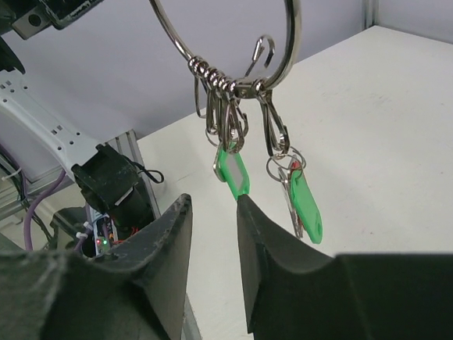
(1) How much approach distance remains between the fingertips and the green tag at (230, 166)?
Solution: 14mm
